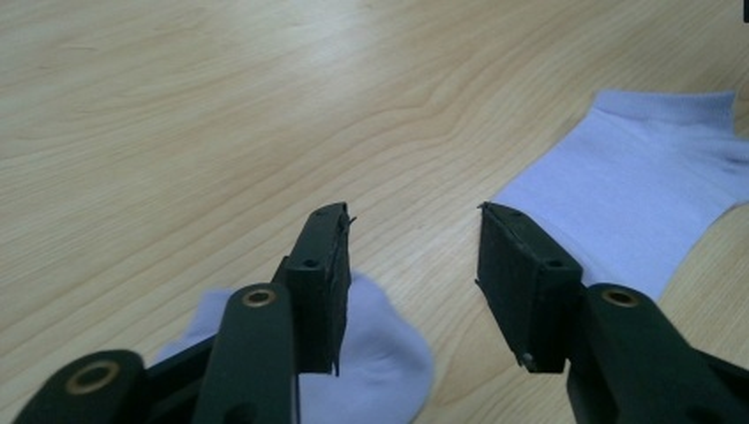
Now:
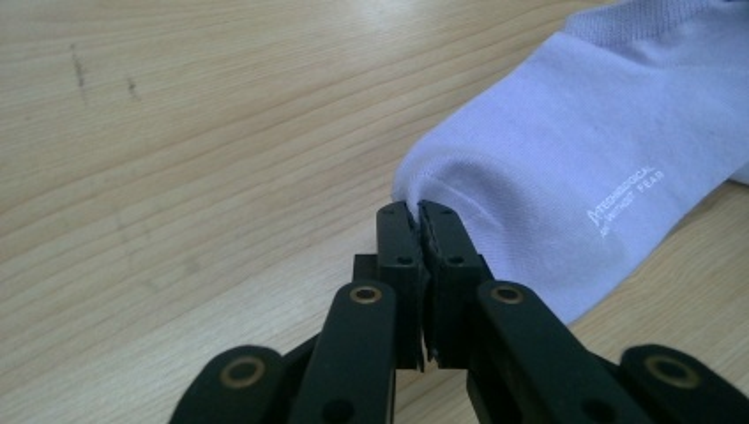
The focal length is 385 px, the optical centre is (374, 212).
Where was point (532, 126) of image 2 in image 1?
hidden
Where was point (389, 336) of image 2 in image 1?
on the gripper
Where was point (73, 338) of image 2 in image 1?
out of view
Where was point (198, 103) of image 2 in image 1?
out of view
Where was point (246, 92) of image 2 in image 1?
out of view
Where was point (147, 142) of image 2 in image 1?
out of view
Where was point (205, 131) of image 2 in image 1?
out of view
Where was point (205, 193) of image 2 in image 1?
out of view
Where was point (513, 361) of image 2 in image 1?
on the gripper
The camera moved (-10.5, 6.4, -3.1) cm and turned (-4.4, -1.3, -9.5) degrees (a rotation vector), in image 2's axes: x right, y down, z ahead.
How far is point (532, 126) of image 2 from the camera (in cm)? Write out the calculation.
Match in image 1: hidden, so can't triangulate
Estimated depth ≈ 15.8 cm
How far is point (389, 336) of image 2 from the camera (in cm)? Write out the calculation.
Match in image 1: it moves with the camera, so can't triangulate
Estimated depth ≈ 6.2 cm
